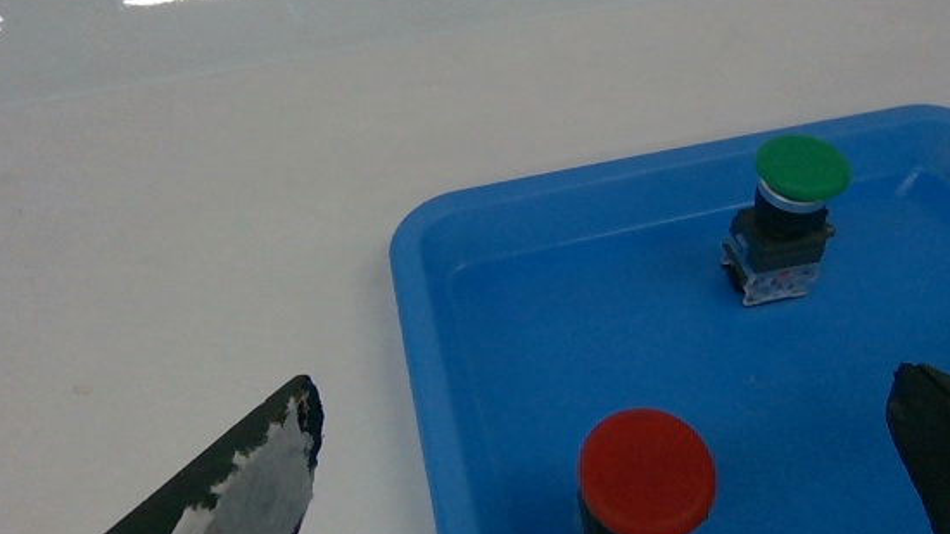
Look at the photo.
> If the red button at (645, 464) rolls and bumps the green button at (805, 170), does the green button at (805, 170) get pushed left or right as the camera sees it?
Right.
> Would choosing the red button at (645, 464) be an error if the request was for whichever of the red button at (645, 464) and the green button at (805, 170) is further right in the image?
Yes.
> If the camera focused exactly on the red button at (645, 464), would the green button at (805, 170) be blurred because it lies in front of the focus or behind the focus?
Behind the focus.
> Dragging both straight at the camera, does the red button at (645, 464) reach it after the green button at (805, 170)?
No.
